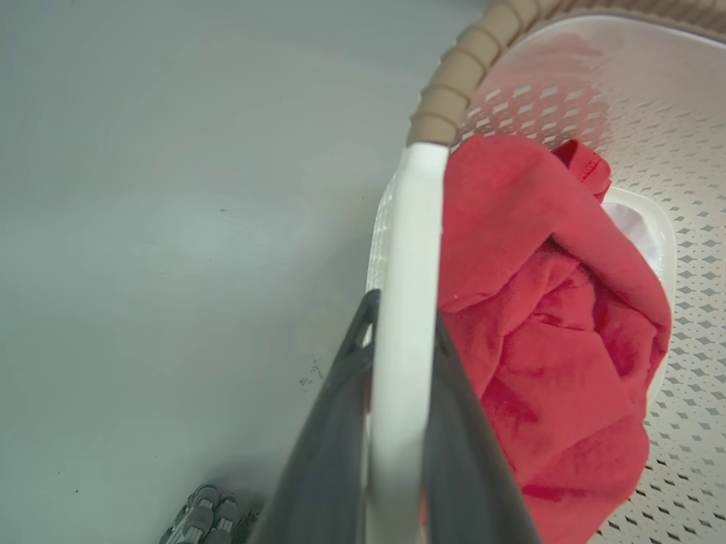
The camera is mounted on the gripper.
Question: How far is the surface at 76,427 from where the picture was taken (inches)? Tell me briefly.
Answer: About 11.6 in from the camera.

Question: What's the z-distance of the surface at 66,196 from the camera (inches)? Tell me briefly.
Answer: About 11.5 in from the camera.

Question: Report the point-to-point distance between the surface at 181,65 and the surface at 6,360. [inches] Tell me briefly.
Answer: It's about 10.4 in.

